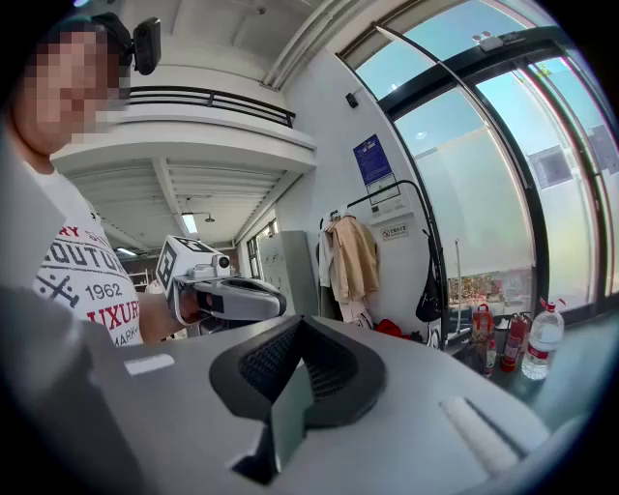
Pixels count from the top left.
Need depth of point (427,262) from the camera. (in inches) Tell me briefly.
The distance from the camera to point (427,262) is 39.5 in.
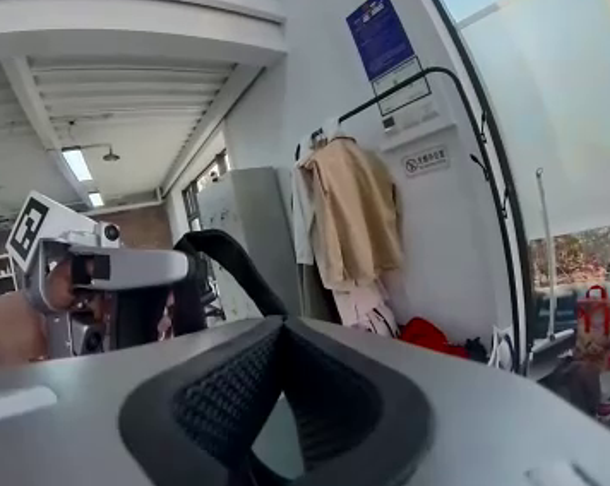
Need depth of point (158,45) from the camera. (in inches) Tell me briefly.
The distance from the camera to point (158,45) is 47.0 in.
